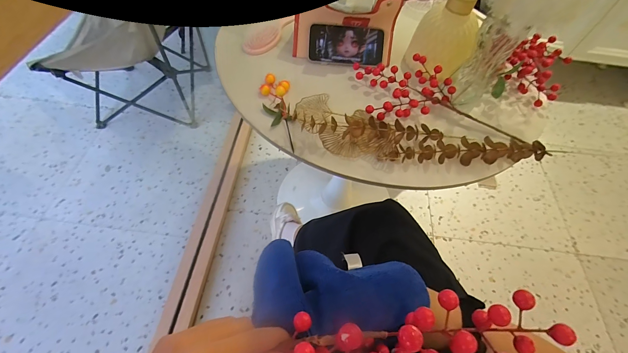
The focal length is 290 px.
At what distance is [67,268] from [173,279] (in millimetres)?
367

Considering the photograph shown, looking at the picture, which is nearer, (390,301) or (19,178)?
(390,301)

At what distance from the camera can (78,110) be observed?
142.9 cm

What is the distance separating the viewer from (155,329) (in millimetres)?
913

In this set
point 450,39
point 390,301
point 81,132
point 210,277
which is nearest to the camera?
point 390,301

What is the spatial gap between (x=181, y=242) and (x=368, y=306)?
39.56 inches

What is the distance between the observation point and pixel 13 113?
55.66 inches

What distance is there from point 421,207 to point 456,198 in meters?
0.154

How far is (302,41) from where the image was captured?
58.0cm

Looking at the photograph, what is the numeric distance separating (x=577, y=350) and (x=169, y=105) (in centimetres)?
194.8

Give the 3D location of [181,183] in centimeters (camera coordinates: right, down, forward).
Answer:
(-55.7, 2.8, 122.3)

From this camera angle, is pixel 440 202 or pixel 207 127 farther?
pixel 207 127

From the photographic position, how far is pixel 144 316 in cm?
94.2

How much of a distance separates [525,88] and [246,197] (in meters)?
0.970

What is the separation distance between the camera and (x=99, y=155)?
50.92 inches

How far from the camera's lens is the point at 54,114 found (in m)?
1.414

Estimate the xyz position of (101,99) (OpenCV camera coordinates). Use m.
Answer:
(-1.014, -0.369, 1.396)

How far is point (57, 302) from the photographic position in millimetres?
934

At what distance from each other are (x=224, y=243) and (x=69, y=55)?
0.902m

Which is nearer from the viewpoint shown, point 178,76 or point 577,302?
point 577,302

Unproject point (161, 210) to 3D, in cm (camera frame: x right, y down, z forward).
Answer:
(-60.1, 13.5, 115.2)

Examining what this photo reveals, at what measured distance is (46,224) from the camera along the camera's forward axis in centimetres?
108.9

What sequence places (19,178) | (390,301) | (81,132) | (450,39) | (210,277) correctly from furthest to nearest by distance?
(81,132), (19,178), (210,277), (450,39), (390,301)
